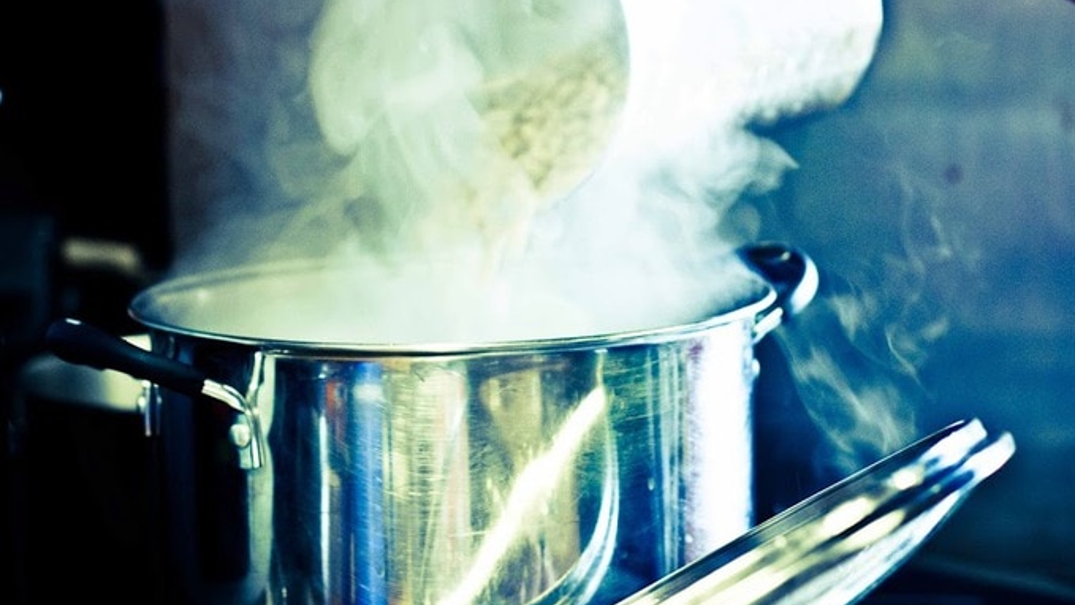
Input: I'd like to know the distance between the large cooking pot near 440,447 and the metal lid near 812,550. In centimeters, please.
Output: 16.7 centimetres
